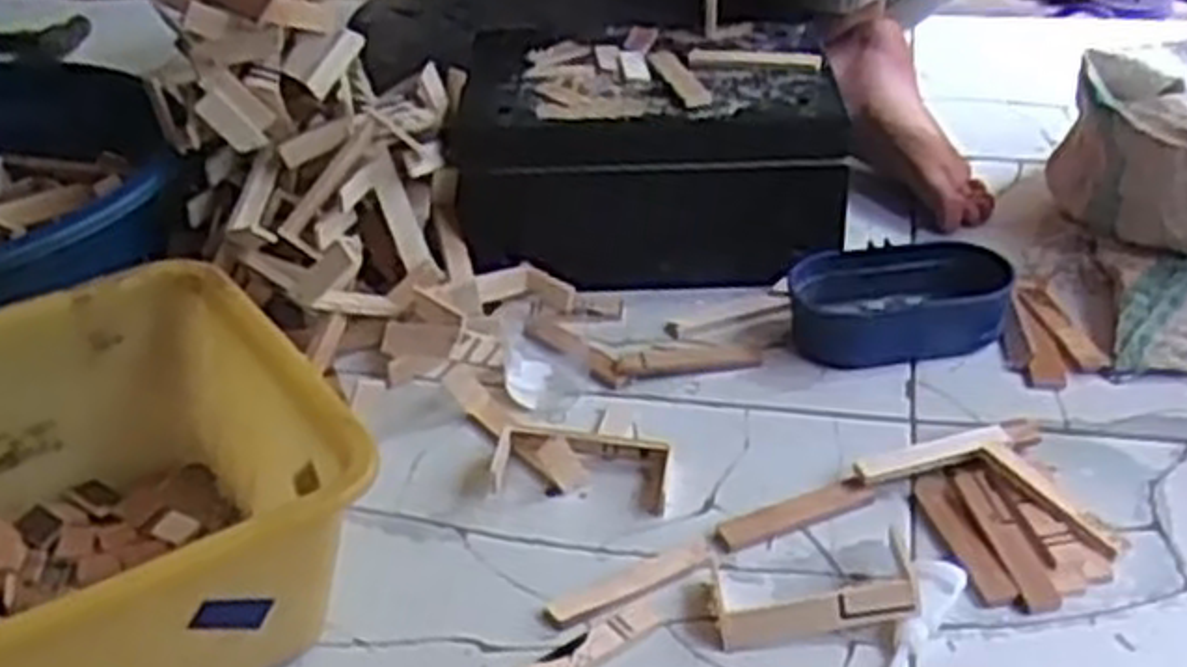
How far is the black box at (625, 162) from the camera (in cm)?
103.1
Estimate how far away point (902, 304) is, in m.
0.900
